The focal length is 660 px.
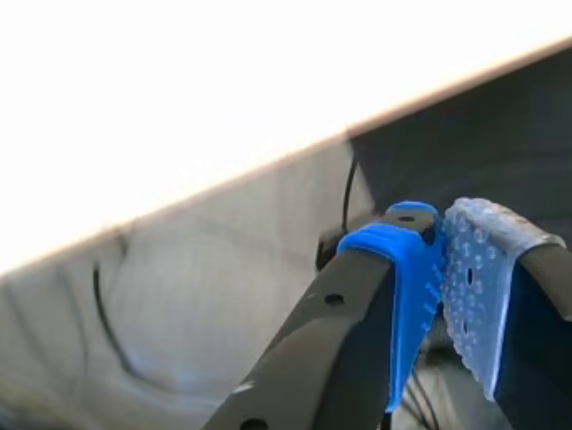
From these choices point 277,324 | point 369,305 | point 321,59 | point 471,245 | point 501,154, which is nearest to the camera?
point 369,305

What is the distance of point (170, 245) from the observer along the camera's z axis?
0.932m

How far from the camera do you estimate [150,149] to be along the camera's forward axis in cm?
15.9

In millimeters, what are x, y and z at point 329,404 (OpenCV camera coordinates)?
(5, 21, 72)

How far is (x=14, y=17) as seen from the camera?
16.3cm

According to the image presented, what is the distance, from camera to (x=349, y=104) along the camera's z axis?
0.153 meters

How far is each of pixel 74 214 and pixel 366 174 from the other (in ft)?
0.783

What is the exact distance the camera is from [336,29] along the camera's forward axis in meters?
0.153

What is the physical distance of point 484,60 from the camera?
0.149 meters

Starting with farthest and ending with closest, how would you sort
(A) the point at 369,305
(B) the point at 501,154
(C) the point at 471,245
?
(B) the point at 501,154
(C) the point at 471,245
(A) the point at 369,305

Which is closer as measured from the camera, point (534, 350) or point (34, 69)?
point (534, 350)

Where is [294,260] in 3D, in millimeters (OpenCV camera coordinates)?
(13, 62, 905)

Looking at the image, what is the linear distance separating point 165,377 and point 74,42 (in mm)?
816

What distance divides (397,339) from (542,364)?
2.4 cm

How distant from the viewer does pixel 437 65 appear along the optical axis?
150 millimetres

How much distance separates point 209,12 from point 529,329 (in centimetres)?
10.6

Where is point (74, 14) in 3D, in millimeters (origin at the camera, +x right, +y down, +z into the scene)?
(-49, -47, 161)

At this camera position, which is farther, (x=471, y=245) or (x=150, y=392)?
(x=150, y=392)

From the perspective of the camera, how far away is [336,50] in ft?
0.502

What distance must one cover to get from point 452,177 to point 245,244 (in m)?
0.570

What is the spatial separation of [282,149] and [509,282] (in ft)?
0.239

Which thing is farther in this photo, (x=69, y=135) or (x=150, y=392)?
(x=150, y=392)

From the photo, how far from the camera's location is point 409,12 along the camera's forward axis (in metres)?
0.151
